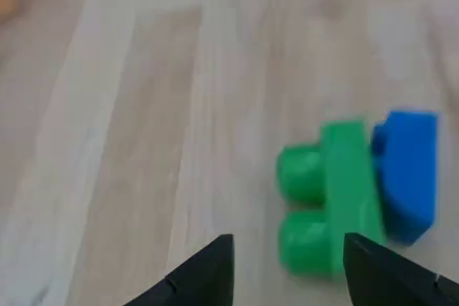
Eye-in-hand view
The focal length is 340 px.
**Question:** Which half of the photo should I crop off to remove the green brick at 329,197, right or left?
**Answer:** right

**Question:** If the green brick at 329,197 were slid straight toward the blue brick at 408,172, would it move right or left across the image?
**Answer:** right

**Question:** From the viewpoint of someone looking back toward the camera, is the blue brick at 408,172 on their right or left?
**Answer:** left

